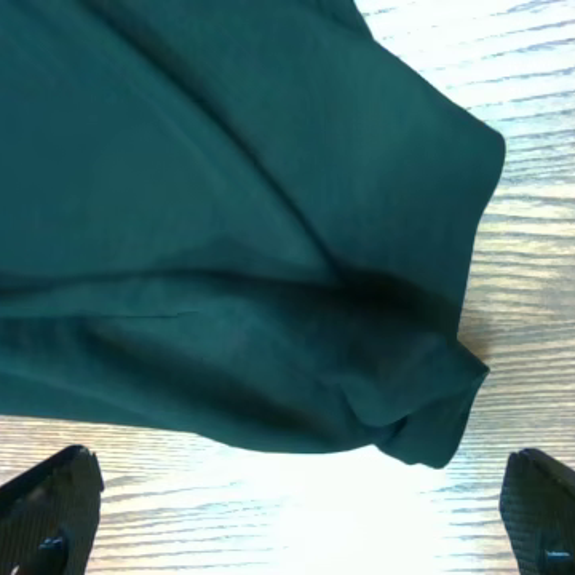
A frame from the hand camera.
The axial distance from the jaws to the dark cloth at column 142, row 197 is 7.9 inches.
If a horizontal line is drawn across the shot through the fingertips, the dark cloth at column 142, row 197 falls above it.
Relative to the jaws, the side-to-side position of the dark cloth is 3.4 inches to the left.
